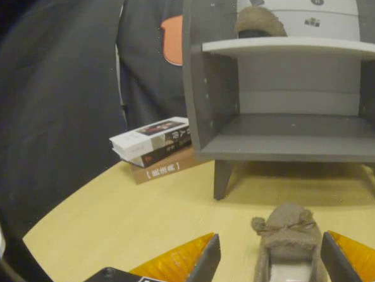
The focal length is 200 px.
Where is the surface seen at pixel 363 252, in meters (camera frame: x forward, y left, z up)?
(0.065, -0.093, -0.075)

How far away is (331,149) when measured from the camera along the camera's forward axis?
0.21 meters

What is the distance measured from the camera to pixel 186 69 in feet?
0.79

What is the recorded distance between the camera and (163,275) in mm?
86

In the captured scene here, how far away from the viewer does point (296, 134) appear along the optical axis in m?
0.27

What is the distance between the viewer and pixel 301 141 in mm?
244

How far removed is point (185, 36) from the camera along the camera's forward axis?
0.747 ft

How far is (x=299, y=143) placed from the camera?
0.24 meters

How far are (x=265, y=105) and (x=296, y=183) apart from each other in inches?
8.07

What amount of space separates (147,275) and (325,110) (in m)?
0.44

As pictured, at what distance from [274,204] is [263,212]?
0.03 meters

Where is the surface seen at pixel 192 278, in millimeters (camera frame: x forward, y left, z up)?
(83, 6, -79)

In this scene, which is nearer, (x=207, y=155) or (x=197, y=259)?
(x=197, y=259)

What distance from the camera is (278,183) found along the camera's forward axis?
313 mm

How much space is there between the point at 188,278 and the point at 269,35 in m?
0.37

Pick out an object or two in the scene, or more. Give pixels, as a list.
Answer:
- table [108, 224]
- shoe cabinet [298, 53]
